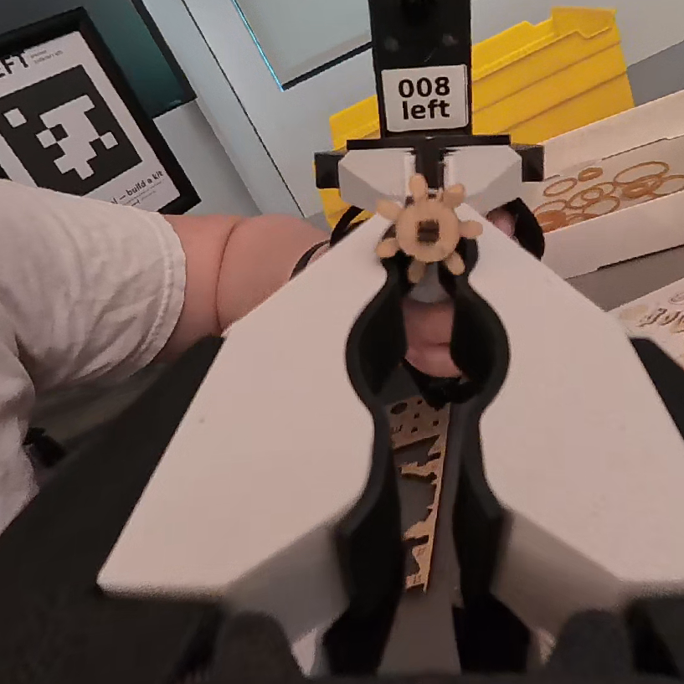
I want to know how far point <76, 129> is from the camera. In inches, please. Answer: Approximately 37.0 inches
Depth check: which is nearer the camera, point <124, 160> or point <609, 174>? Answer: Point <609, 174>
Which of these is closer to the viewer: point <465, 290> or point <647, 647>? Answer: Point <647, 647>
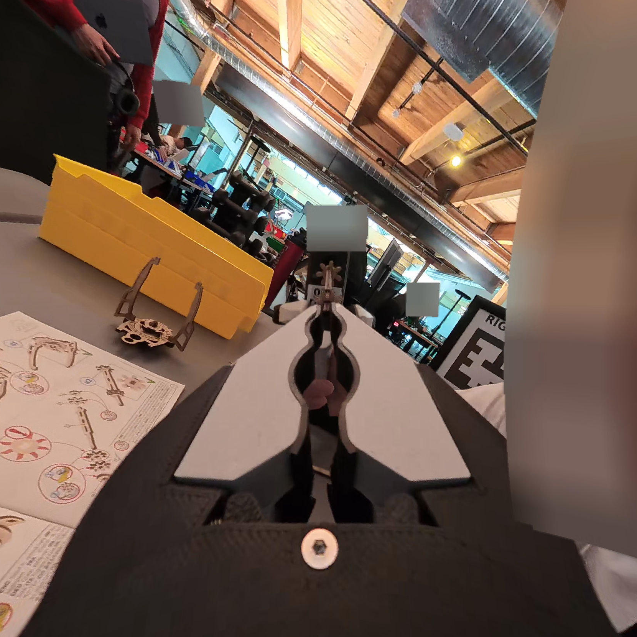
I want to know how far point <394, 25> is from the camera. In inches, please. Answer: Approximately 109.1 inches
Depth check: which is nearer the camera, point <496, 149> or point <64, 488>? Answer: Point <64, 488>
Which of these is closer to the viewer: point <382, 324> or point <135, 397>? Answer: Point <135, 397>
